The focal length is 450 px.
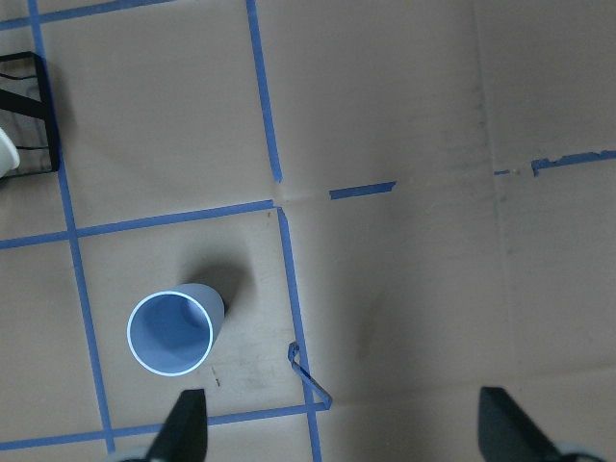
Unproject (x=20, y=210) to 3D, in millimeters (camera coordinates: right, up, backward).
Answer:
(-332, 23, -505)

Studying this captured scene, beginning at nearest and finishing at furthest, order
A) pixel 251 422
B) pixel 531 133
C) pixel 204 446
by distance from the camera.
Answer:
pixel 204 446 → pixel 531 133 → pixel 251 422

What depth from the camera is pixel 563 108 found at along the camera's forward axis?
0.48 m

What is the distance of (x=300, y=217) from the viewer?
0.50 metres

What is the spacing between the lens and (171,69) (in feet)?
1.60

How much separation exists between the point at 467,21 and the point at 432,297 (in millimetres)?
303

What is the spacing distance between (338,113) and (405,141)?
0.264ft

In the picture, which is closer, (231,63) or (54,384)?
(231,63)

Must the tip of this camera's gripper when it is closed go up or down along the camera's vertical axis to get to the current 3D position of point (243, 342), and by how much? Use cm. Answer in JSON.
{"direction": "down", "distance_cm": 7.0}

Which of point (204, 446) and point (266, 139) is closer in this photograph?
point (204, 446)

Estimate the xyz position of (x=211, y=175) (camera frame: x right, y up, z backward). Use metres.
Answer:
(-0.113, 0.061, -0.497)

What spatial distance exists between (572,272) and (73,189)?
22.30 inches

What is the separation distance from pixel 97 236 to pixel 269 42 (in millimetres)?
289

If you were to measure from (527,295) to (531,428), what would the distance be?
422 mm

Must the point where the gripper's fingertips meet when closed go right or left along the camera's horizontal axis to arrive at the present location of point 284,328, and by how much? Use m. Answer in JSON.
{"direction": "left", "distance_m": 0.044}

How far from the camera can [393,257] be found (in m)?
0.50

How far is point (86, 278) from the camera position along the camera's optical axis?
0.51 metres

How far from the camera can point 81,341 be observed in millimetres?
516

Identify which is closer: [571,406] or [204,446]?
[204,446]

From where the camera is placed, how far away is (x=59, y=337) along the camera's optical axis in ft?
1.69

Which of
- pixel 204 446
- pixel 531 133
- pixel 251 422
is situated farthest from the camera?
pixel 251 422

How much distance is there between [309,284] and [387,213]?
0.12m

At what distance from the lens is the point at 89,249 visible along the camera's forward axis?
19.98 inches

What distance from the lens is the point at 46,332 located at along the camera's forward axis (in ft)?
1.69

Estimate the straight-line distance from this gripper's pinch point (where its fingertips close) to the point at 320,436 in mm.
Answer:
400

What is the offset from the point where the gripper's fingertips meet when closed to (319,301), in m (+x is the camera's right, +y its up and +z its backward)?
(-0.004, -0.022, -0.344)

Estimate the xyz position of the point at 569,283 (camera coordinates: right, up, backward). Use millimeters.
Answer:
(286, -59, -495)
